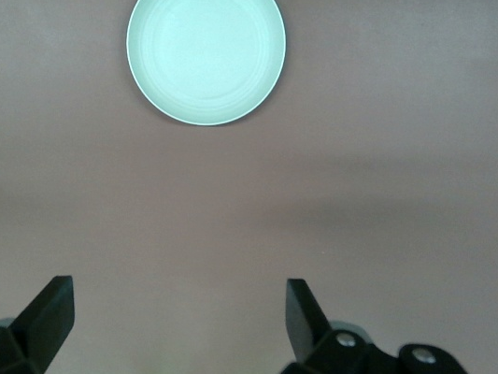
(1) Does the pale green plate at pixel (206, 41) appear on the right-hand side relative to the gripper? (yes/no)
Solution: Yes
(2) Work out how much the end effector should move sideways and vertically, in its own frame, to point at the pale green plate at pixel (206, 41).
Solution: 1.3 cm right, 18.2 cm up
